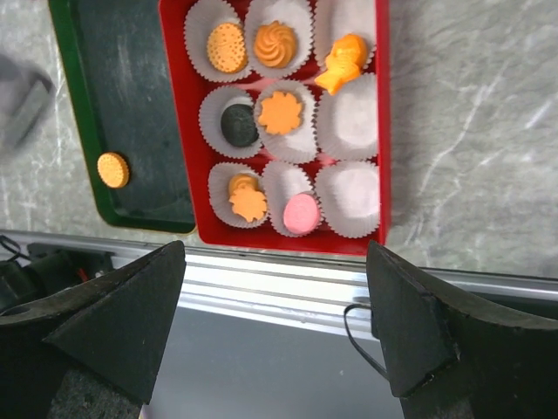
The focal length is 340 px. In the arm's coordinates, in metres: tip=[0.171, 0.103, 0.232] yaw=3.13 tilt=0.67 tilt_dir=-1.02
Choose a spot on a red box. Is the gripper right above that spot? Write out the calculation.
Red box: pixel (383, 131)
Spot straight below the gripper: (366, 164)
Offset right in the picture: about 0.016 m
Offset up in the picture: about 0.033 m
Picture right, in the arm's axes = (cos(yaw), sin(yaw)) = (cos(3.13), sin(3.13)) = (-1.000, 0.012)
Picture up, in the arm's axes = (-sin(yaw), cos(yaw)) = (-0.012, -1.000)
Move = offset right * picture right + offset up * picture up = 0.016 * (-1.000, 0.012) + 0.033 * (-0.012, -1.000) = (-0.016, -0.033) m
New position = tip + move = (0.171, 0.103) + (-0.016, -0.033) = (0.155, 0.070) m
Distance to move = sqrt((-0.016)^2 + (-0.033)^2) = 0.037 m
Lined up (within 0.02 m)? 0.037 >= 0.02, so no
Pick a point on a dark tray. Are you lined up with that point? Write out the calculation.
Dark tray: pixel (140, 78)
Spot straight below the gripper: (366, 164)
Offset right in the picture: about -0.283 m
Offset up in the picture: about 0.083 m
Picture right, in the arm's axes = (cos(yaw), sin(yaw)) = (cos(3.13), sin(3.13)) = (-1.000, 0.012)
Picture up, in the arm's axes = (-sin(yaw), cos(yaw)) = (-0.012, -1.000)
Move = offset right * picture right + offset up * picture up = -0.283 * (-1.000, 0.012) + 0.083 * (-0.012, -1.000) = (0.282, -0.086) m
New position = tip + move = (0.171, 0.103) + (0.282, -0.086) = (0.453, 0.017) m
Distance to move = sqrt(0.282^2 + (-0.086)^2) = 0.295 m
Lined up (within 0.02 m)? 0.295 >= 0.02, so no
